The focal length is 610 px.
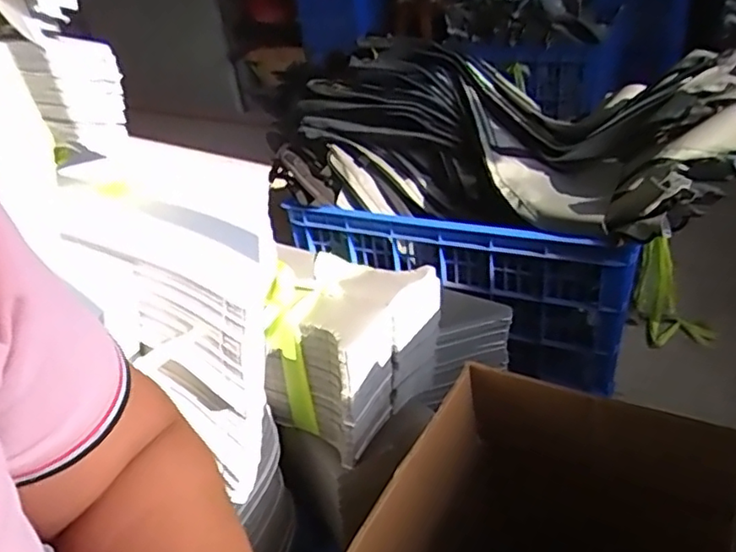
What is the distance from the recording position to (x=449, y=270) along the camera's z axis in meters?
1.402

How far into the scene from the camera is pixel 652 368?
155.0 cm

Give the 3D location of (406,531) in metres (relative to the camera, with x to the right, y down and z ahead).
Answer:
(0.066, 0.439, 1.026)

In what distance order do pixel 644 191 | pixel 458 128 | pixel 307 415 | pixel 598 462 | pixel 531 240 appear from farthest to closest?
pixel 458 128 > pixel 531 240 > pixel 644 191 > pixel 307 415 > pixel 598 462

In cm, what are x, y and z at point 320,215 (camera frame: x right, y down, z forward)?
(-11.3, -14.5, 146.3)

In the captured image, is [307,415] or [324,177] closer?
[307,415]

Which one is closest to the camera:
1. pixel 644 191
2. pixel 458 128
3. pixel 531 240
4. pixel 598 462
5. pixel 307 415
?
pixel 598 462

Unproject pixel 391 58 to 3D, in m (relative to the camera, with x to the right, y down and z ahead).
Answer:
(0.060, -0.539, 1.523)

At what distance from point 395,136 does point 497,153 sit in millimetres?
252

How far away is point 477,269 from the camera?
136.9 cm

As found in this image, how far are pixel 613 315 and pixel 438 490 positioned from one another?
570mm

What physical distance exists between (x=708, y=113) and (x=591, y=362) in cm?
56.5

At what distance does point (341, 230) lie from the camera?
146.2 cm

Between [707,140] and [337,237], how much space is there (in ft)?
2.664

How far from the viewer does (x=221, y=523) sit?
11.50 inches

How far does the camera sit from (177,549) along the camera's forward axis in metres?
0.265

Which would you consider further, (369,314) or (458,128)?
(458,128)

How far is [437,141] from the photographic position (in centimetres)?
143.6

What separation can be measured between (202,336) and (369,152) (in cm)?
91.9

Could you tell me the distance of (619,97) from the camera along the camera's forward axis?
1554 millimetres

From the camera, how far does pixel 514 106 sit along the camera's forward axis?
143.7cm

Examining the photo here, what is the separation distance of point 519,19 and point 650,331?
134.3 centimetres

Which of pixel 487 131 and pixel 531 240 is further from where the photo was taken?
pixel 487 131
